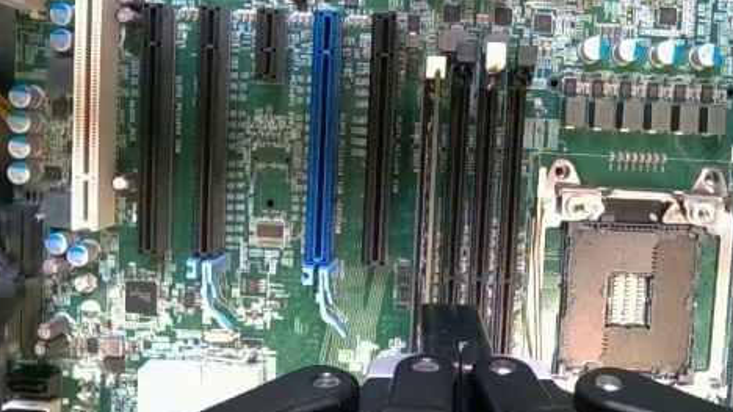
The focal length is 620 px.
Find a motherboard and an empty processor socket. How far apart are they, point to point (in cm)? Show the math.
Motherboard: pixel (274, 204), depth ≈ 23.0 cm
Empty processor socket: pixel (636, 274), depth ≈ 22.9 cm
Difference in the image plane ≈ 13.7 cm
Depth difference = 23.0 − 22.9 = 0.1 cm
Straight-line distance = √(difference in the image plane² + depth difference²) = √(13.7² + 0.1²) = 13.7 cm
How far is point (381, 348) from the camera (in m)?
0.233
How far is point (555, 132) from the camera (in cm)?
22.8
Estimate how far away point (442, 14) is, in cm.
22.5
